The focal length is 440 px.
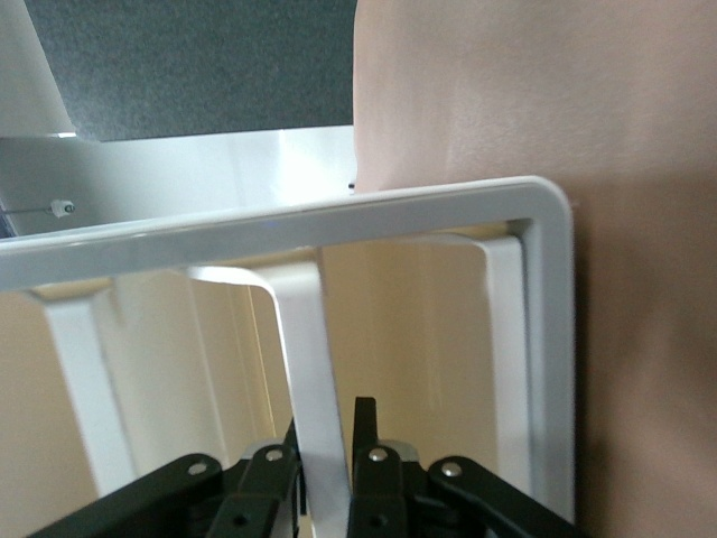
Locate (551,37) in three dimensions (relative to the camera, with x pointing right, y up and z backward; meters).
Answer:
(0.066, 0.083, -0.151)

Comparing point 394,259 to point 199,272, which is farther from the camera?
point 394,259

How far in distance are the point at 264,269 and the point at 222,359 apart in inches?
5.59

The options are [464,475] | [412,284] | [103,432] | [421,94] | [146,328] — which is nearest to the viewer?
[464,475]

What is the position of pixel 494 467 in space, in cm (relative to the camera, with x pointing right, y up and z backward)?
(5.0, -7.3, -16.2)

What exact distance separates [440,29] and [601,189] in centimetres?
16.5

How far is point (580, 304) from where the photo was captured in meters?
0.152

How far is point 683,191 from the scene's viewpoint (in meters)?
0.107

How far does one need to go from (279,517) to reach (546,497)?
0.338 ft

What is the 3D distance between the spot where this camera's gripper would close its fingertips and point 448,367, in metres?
0.068

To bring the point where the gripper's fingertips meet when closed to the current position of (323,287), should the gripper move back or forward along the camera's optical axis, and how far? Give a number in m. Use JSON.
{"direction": "back", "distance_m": 0.036}

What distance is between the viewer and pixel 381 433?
320 millimetres

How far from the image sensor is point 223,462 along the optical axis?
22.8 centimetres

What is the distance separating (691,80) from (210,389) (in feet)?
0.732

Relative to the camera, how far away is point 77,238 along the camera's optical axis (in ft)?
0.379

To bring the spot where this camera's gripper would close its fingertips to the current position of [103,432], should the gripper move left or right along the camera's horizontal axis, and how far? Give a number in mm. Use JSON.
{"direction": "left", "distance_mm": 69}

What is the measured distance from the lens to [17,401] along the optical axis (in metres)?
0.169

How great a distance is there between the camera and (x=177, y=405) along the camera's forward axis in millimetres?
178

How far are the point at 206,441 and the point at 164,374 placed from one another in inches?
2.24

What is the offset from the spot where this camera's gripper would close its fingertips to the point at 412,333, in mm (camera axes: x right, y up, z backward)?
(40, 28, -87)

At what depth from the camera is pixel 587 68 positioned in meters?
0.136

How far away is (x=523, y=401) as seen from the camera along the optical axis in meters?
0.151

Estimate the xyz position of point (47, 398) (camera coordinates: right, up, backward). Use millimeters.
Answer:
(-123, -49, -169)

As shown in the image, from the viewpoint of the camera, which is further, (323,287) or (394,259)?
(394,259)

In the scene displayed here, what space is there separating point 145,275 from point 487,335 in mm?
125

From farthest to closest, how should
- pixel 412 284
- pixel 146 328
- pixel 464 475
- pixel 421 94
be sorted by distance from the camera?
pixel 421 94 → pixel 412 284 → pixel 146 328 → pixel 464 475
